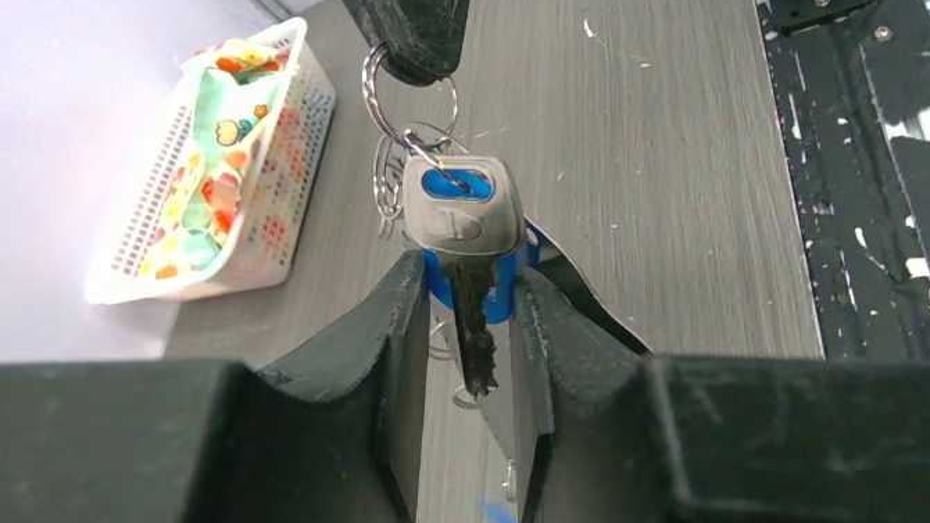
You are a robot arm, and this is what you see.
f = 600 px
Along the tool's pointing axis, how far past the tip is the key at (462, 206)?
Answer: 0.5cm.
Follow the gripper's pointing line: does it get within 2.8cm of the key at (462, 206)? (Y/N)
Answer: Y.
